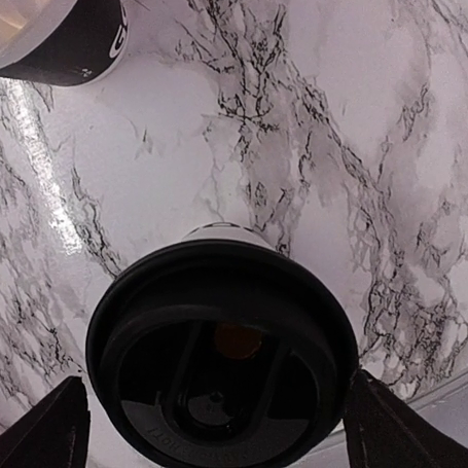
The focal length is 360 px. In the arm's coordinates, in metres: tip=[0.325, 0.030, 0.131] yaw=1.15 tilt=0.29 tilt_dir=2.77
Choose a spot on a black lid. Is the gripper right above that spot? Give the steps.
Black lid: at (223, 350)
Spot straight below the gripper: (217, 398)
Error right in the image ≈ 0.002 m
Error up in the image ≈ 0.016 m
Image right, in the arm's axes = (cos(yaw), sin(yaw)) = (cos(1.15), sin(1.15)) = (0.408, 0.913)
Image up, in the arm's axes = (-sin(yaw), cos(yaw)) = (-0.913, 0.408)
Move = error right * image right + error up * image up = 0.002 * (0.408, 0.913) + 0.016 * (-0.913, 0.408) = (-0.014, 0.008) m
New position = tip + move = (0.325, 0.030) + (-0.014, 0.008) = (0.311, 0.038) m
Distance to move = sqrt((-0.014)^2 + 0.008^2) = 0.016 m
Lined up (within 0.02 m)? 0.016 < 0.02, so yes
